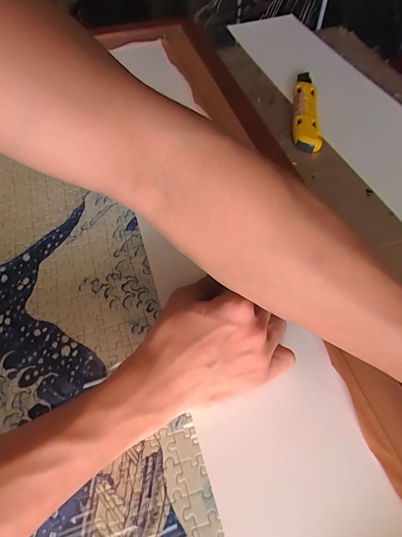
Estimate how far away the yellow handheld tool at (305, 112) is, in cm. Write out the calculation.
Edges: (298, 74), (309, 153)
Physical size parallel to the image plane ≈ 10.8 cm
Apparent size = √((309 - 298)² + (153 - 74)²) = 80 px
Focal length ≈ 330 px
Distance = focal length × physical size / apparent size = 330 × 10.8 / 80 = 44.6 cm
